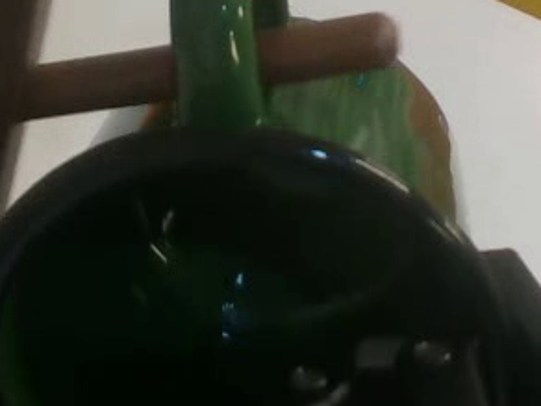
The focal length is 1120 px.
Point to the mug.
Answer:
(152, 332)

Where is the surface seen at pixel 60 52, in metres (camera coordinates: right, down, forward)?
(-0.081, -0.058, 0.431)

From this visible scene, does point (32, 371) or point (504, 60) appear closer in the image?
point (32, 371)

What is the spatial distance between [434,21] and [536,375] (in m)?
0.399

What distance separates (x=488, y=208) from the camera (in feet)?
1.441

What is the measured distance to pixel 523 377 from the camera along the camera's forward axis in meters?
0.159

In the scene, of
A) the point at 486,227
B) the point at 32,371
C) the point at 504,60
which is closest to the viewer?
the point at 32,371

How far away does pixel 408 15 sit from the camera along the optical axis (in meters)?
0.531

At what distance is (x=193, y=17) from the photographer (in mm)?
165

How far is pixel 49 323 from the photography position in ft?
0.610

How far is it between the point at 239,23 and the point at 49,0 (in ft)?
0.123

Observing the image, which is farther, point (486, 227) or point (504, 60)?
point (504, 60)

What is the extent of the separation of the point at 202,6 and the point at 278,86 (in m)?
0.020

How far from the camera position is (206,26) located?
0.536ft

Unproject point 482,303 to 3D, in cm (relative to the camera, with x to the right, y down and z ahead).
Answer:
(3.1, 1.5, 16.7)

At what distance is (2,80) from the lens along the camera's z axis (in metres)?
0.176

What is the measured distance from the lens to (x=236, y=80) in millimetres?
162

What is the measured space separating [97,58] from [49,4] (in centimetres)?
1.2
